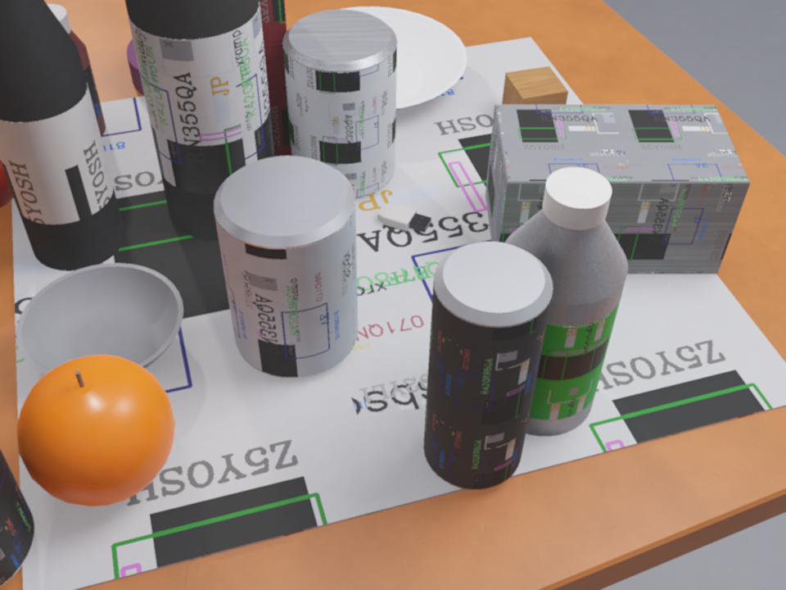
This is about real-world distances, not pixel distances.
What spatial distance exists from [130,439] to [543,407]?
21.2 cm

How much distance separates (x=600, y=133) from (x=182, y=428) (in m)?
0.31

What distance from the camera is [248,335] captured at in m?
0.52

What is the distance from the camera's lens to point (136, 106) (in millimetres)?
735

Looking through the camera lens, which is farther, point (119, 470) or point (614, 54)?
point (614, 54)

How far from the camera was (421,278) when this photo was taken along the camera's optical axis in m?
0.60

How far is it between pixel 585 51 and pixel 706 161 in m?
0.27

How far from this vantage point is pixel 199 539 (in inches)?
18.44

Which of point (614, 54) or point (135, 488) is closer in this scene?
point (135, 488)

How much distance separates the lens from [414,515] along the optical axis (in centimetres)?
48.2

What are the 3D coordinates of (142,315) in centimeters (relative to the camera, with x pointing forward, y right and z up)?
(57.0, -15.3, -1.3)

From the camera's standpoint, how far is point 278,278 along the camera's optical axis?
1.574ft

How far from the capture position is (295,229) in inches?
18.43

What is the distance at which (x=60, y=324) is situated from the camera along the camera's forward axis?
1.840 feet

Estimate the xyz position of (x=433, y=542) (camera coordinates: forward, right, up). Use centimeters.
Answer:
(47.1, 2.0, -12.5)

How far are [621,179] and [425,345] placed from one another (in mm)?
153

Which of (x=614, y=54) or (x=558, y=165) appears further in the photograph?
(x=614, y=54)
